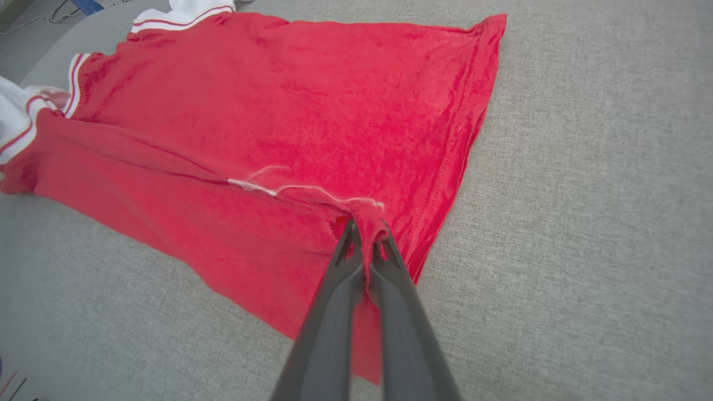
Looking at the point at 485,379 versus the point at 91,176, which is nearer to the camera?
the point at 485,379

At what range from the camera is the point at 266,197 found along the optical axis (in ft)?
0.590

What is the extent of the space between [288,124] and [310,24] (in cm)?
10.9

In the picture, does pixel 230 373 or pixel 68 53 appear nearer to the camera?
pixel 230 373

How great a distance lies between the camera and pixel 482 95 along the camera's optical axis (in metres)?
0.182

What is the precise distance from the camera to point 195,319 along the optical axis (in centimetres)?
17.9

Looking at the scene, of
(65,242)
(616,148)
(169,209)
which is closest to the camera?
(616,148)

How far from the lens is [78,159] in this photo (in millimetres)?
246

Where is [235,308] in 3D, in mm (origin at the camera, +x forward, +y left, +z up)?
(174, 75, -70)

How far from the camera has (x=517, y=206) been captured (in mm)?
154

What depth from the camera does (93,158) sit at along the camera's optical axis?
241mm

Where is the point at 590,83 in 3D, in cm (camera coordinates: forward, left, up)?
(17.5, -15.6, 7.7)

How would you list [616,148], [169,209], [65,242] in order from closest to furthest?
[616,148] < [169,209] < [65,242]

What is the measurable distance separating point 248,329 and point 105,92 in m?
0.310

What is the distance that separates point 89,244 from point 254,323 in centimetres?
17.9

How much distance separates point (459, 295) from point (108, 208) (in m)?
0.281

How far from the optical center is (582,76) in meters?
0.178

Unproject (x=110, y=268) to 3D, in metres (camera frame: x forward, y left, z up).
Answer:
(0.212, 0.194, -0.055)

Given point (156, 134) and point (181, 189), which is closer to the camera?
point (181, 189)

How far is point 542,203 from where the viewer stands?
152mm

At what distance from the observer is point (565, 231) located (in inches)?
5.69

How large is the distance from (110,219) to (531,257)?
310 millimetres

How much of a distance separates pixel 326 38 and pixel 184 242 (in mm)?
202
